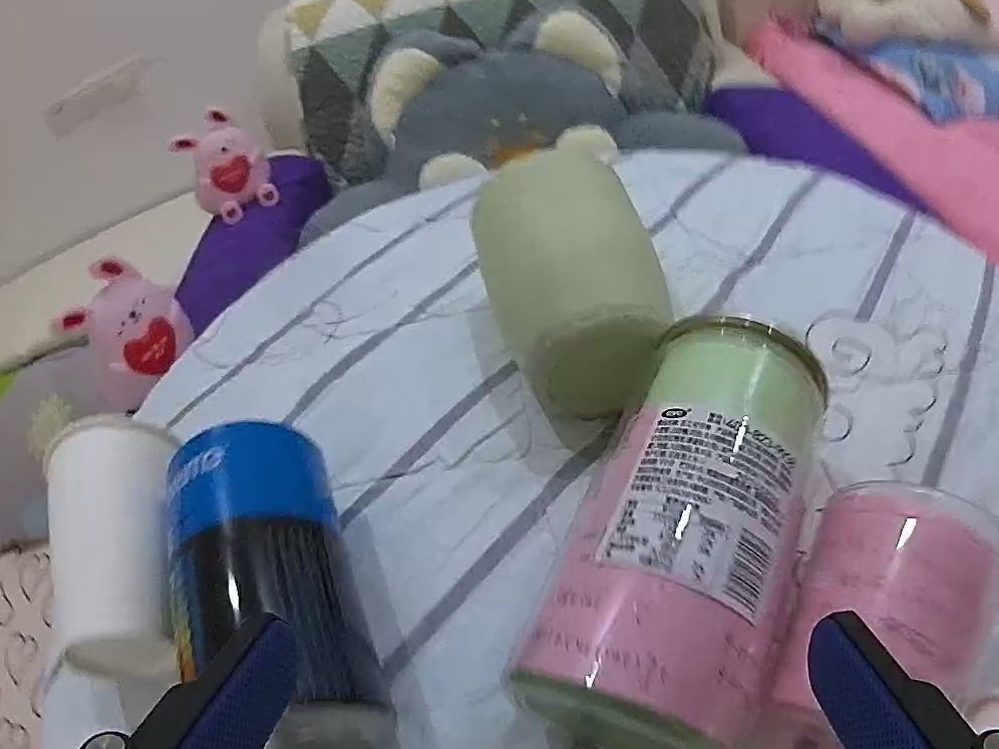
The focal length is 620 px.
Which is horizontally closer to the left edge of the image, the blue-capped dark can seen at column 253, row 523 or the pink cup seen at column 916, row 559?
The blue-capped dark can
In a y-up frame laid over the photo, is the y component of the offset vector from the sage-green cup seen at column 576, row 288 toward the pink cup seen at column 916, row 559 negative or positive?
Negative
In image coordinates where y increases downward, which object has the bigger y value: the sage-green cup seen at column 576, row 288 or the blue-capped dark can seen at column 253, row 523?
The blue-capped dark can
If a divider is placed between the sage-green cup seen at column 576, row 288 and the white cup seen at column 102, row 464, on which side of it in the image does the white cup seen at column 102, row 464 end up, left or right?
Left
